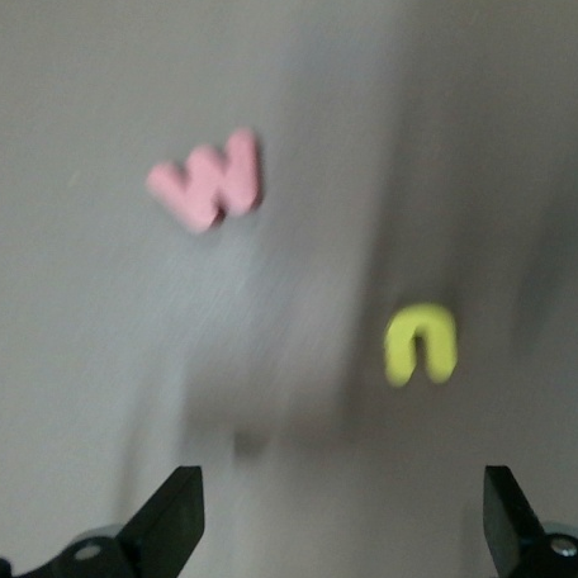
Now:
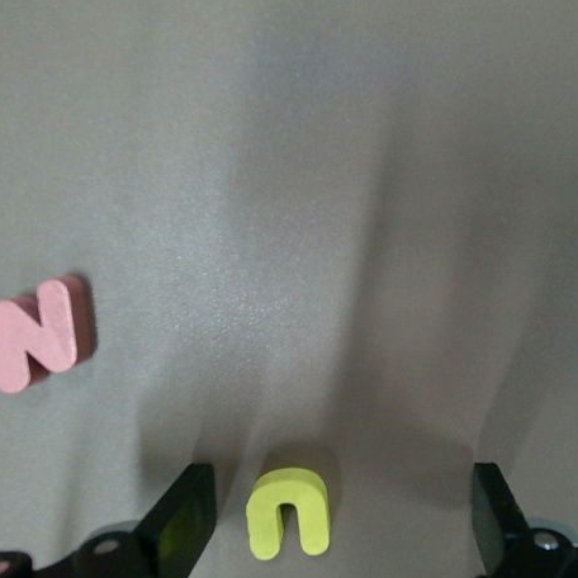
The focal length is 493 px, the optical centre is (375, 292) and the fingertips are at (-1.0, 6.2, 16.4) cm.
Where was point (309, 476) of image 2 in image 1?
[437, 313]
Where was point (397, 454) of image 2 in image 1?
[506, 297]
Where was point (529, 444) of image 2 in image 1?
out of view
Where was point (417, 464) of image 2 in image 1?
[521, 307]
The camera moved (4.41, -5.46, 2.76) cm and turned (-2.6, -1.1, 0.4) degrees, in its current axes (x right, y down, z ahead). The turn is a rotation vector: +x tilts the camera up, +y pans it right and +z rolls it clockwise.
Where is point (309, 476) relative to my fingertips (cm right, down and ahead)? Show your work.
Same point in image 1: (437, 313)
Lens distortion: small
Without the rotation = (437, 313) rotated by (2.6, 1.1, -0.4) degrees = (447, 290)
Shift in y = 290 - 476 = -186 px
Pixels from centre = 290 - 292 = -2 px
Depth = (focal length * move down - pixels from centre * move ahead) / shift = (493 * (-5.46) - (-2) * 2.76) / (-186) = (-2691.78 - (-5.52)) / (-186) = -2686.26 / (-186) = 14.4 cm
Right of the camera = (x - centre x) * depth / focal length = (309 - 375) * 14.4 / 493 = -1.9 cm
Down from the camera = (y - centre y) * depth / focal length = (476 - 292) * 14.4 / 493 = 5.4 cm
Offset = (right, down, depth) - fingertips = (-1.9, 5.4, 14.4) - (-1.0, 6.2, 16.4) = (-0.9, -0.8, -2.0) cm
Between the fingers? yes
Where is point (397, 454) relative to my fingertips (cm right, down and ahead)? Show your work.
Same point in image 1: (506, 297)
Lens distortion: small
Without the rotation = (506, 297) rotated by (2.6, 1.1, -0.4) degrees = (516, 274)
Shift in y = 274 - 454 = -180 px
Pixels from centre = 274 - 292 = -18 px
Depth = (focal length * move down - pixels from centre * move ahead) / shift = (493 * (-5.46) - (-18) * 2.76) / (-180) = (-2691.78 - (-49.68)) / (-180) = -2642.1 / (-180) = 14.7 cm
Right of the camera = (x - centre x) * depth / focal length = (397 - 375) * 14.7 / 493 = 0.7 cm
Down from the camera = (y - centre y) * depth / focal length = (454 - 292) * 14.7 / 493 = 4.8 cm
Offset = (right, down, depth) - fingertips = (0.7, 4.8, 14.7) - (-1.0, 6.2, 16.4) = (1.7, -1.4, -1.7) cm
Between the fingers? maybe
